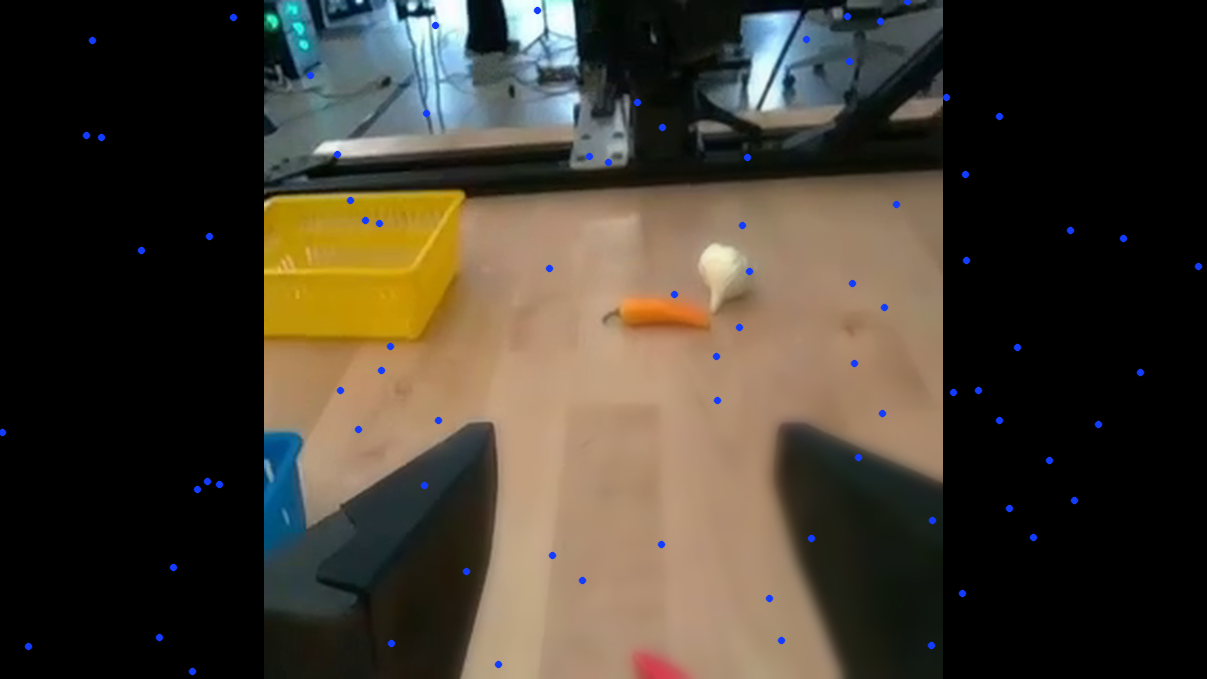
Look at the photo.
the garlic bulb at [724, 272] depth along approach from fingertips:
0.314 m
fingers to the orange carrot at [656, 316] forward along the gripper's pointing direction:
0.301 m
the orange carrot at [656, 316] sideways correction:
0.036 m right
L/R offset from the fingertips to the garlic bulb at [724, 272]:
0.079 m right
